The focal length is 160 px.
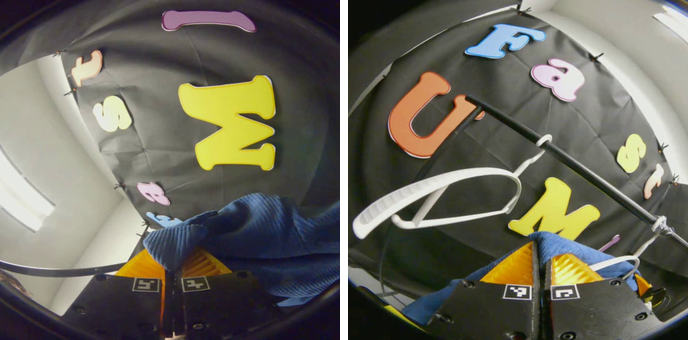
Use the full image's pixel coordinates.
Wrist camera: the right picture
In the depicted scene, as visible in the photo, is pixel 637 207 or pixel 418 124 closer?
pixel 637 207

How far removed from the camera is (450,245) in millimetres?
499

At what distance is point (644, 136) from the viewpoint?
0.676 metres

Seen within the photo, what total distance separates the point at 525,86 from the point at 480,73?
17.5cm

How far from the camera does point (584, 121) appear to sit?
57.2 centimetres

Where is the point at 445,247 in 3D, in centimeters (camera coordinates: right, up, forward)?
(-28.6, -32.3, 49.6)

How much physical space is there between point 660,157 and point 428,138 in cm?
123.8

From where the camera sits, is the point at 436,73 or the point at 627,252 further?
the point at 627,252

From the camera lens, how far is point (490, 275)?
3.11 inches

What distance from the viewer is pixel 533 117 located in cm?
52.5

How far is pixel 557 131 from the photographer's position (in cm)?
54.9

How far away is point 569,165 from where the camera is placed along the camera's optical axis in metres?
0.208

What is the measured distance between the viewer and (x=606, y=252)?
0.683 m

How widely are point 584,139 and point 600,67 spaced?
480 mm

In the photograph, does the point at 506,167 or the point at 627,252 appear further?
the point at 627,252

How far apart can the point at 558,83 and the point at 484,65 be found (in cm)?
29.0

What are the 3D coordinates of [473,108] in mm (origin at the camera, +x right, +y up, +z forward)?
(-150, 221, 466)

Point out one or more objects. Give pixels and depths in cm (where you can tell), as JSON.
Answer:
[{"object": "black rail", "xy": [572, 163], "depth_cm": 20.4}, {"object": "blue garment", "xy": [559, 244]}, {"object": "bare white hanger", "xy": [433, 199]}]
